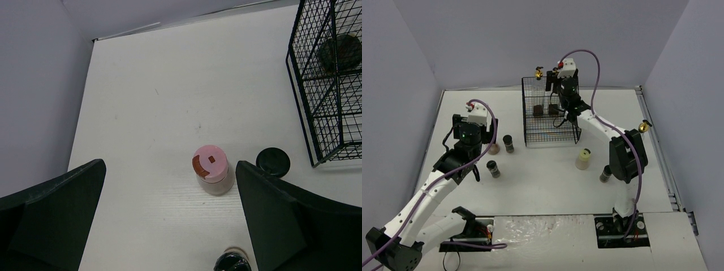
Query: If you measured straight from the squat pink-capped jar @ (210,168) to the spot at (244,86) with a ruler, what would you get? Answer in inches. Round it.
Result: about 9 inches
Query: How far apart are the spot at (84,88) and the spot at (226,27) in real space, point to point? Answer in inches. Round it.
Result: about 15 inches
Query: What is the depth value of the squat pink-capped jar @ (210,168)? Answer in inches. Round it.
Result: about 11 inches
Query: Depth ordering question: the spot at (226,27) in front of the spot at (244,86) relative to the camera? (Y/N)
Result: N
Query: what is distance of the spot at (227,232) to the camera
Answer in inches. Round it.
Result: about 14 inches
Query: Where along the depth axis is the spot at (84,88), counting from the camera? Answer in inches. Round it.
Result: about 22 inches
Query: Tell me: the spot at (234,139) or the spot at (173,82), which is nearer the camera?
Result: the spot at (234,139)
